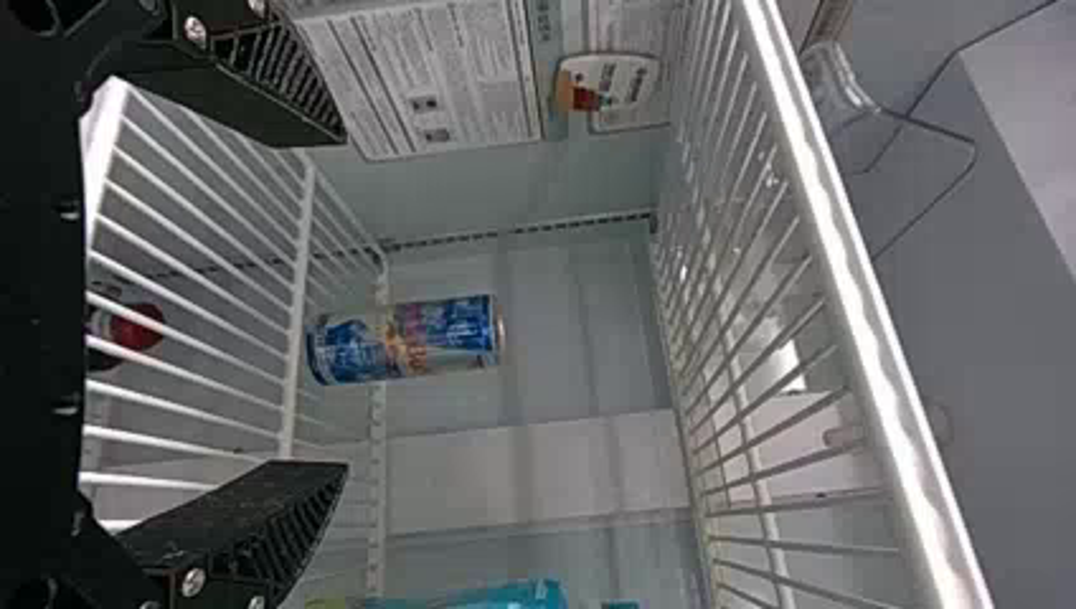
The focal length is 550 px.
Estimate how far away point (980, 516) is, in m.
0.409
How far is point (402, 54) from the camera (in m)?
0.347
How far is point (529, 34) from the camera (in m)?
0.342
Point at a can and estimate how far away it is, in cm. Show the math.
Pixel: (432, 336)
Edge pixels: (309, 351), (500, 330)
Apparent size = sqrt((500 - 309)^2 + (351 - 330)^2) = 192 px
Real size ≈ 13.2 cm
Distance = focal length * real size / apparent size = 550 * 13.2 / 192 = 37.8 cm
